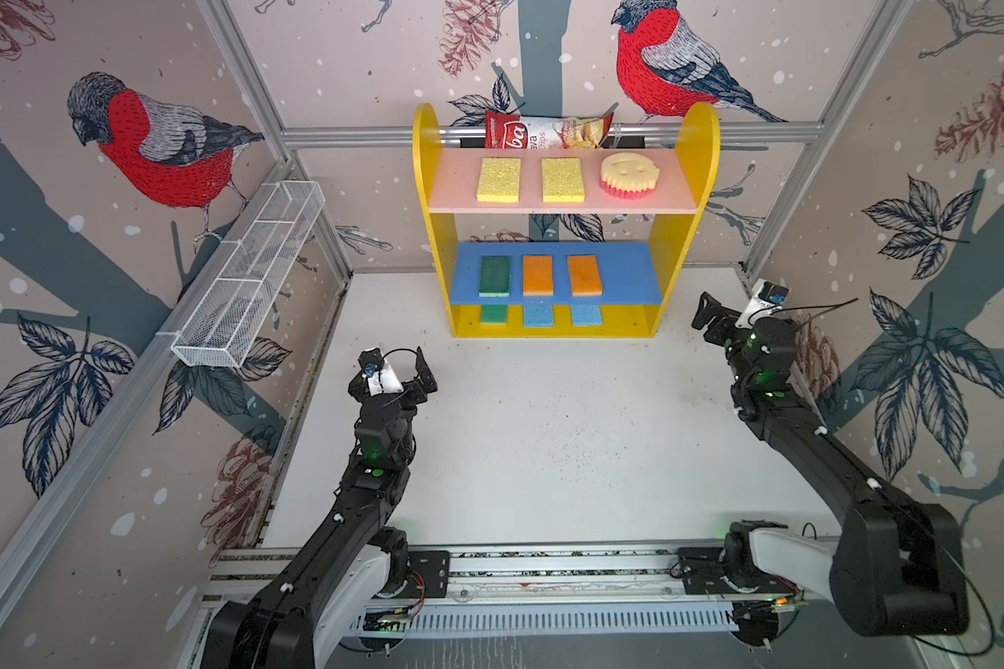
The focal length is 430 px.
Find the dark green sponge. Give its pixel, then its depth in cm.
(494, 270), 100.5 cm
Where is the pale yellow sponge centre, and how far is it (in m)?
(538, 269), 1.015 m
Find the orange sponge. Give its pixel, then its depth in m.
(585, 278), 0.998 m
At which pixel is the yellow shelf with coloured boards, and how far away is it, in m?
(530, 261), 1.025 m
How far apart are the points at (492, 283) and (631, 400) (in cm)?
41.6
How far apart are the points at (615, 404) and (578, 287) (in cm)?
27.8
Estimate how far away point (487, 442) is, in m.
0.905
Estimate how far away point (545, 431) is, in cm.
92.4
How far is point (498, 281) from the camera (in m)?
0.989
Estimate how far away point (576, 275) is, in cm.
99.5
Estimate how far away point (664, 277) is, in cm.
91.5
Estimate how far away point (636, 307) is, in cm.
111.7
